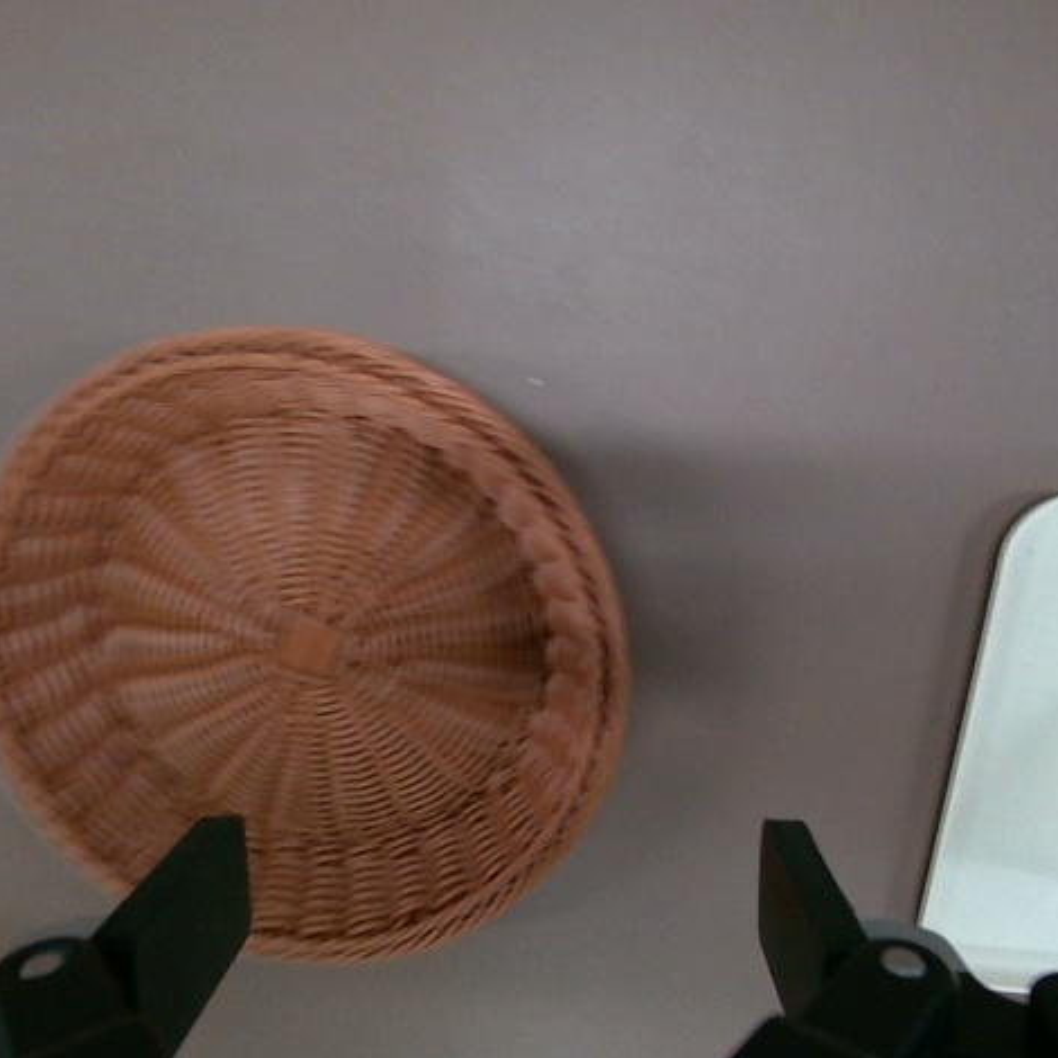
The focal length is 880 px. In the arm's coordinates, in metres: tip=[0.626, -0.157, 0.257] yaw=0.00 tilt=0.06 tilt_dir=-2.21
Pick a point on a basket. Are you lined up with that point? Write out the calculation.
Basket: pixel (282, 586)
Where the gripper would land: (561, 573)
Error right in the picture: about -0.135 m
Error up in the picture: about -0.017 m
Picture right, in the arm's axes = (cos(yaw), sin(yaw)) = (cos(0.00), sin(0.00)) = (1.000, 0.000)
Picture up, in the arm's axes = (-sin(yaw), cos(yaw)) = (0.000, 1.000)
Move = error right * picture right + error up * picture up = -0.135 * (1.000, 0.000) + (-0.017) * (0.000, 1.000) = (-0.135, -0.017) m
New position = tip + move = (0.626, -0.157) + (-0.135, -0.017) = (0.491, -0.174) m
Length of the move = sqrt((-0.135)^2 + (-0.017)^2) = 0.136 m
Lined up (within 0.02 m)? 0.136 >= 0.02, so no
